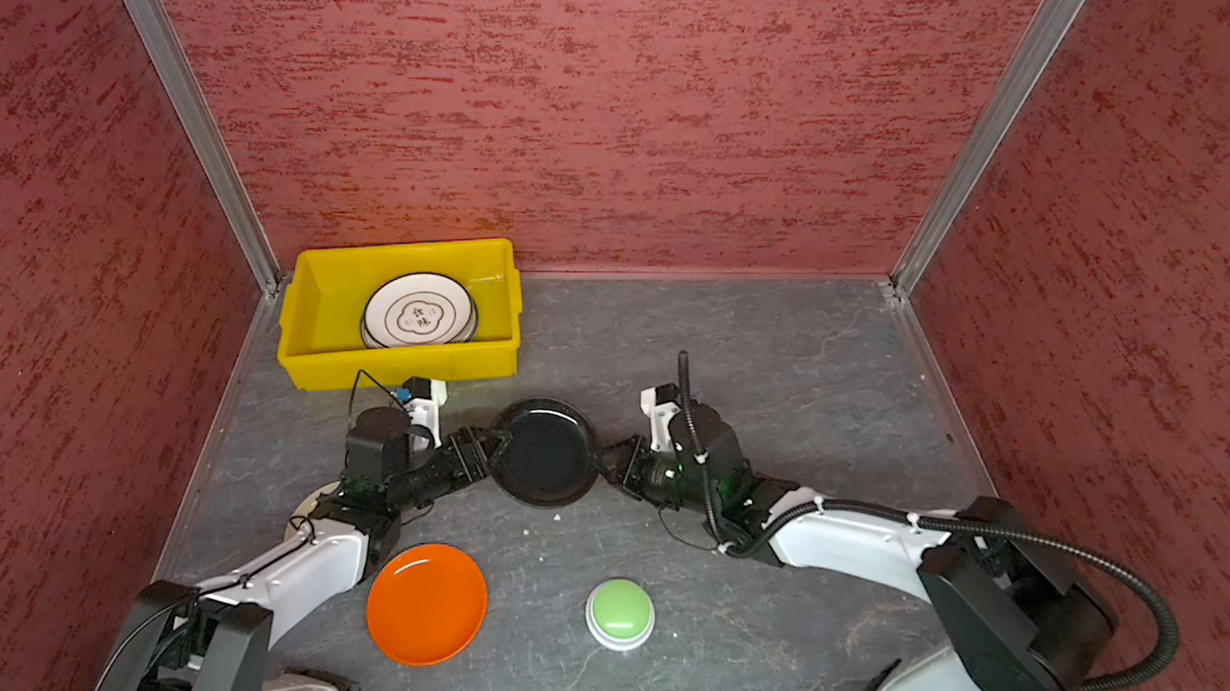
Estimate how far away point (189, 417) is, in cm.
102.0
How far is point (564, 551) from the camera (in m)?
0.907
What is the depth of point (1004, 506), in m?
0.498
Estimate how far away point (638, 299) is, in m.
1.220
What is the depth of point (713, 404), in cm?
108.0
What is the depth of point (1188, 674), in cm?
71.3
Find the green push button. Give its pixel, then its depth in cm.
(620, 614), 83.3 cm
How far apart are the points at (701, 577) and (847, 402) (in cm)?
40.3
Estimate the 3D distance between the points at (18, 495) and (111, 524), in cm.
16.9
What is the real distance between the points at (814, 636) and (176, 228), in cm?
105.6
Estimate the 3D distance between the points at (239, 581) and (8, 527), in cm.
37.3
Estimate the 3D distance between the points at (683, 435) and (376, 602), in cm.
46.9
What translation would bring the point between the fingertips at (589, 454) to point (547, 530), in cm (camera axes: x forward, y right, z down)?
5.7, -5.6, 11.6
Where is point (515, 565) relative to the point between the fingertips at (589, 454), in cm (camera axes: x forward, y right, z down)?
2.2, -9.9, 15.4
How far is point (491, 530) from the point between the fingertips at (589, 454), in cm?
18.4
